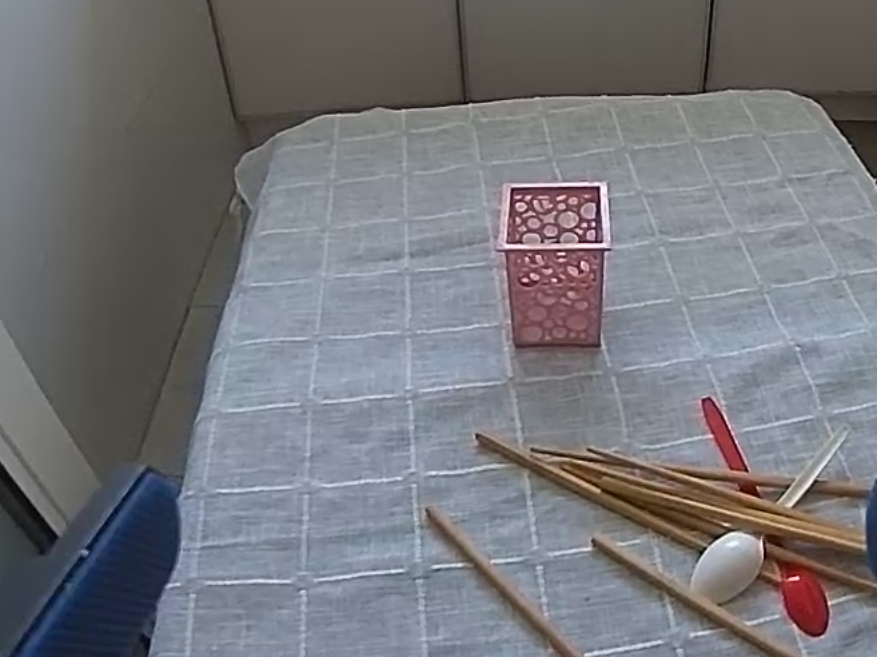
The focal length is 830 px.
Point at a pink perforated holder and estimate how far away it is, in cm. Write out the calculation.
Location: (559, 294)
Edges: (553, 183), (553, 345)
Size in pixels = 345 − 183 = 162 px
Real size ≈ 11.7 cm
Distance from the camera = focal length × real size ÷ size in pixels = 830 × 11.7 ÷ 162 = 59.9 cm
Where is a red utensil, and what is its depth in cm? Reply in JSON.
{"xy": [805, 601], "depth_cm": 43.3}
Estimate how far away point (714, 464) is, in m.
0.515
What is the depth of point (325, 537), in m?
0.476
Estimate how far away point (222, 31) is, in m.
1.195
